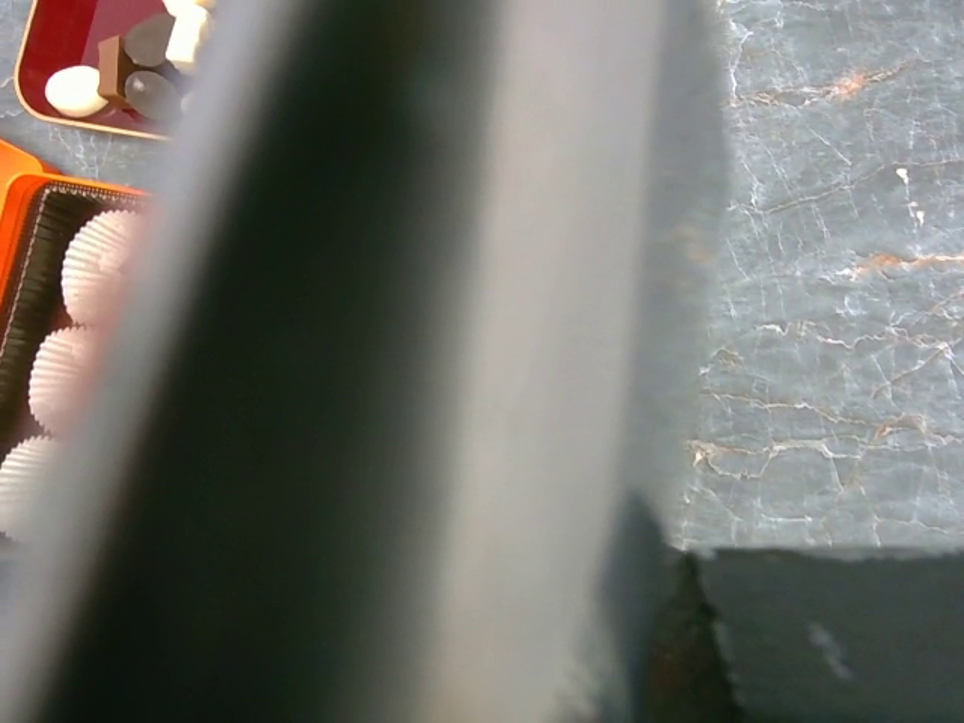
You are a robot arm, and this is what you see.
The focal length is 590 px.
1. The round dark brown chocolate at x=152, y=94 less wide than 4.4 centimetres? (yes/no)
yes
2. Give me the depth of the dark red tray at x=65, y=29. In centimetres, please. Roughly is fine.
Roughly 36 centimetres from the viewpoint.
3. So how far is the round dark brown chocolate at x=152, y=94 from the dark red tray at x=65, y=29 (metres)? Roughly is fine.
It comes to 0.09 metres.
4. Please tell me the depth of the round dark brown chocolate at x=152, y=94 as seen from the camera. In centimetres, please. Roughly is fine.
About 34 centimetres.
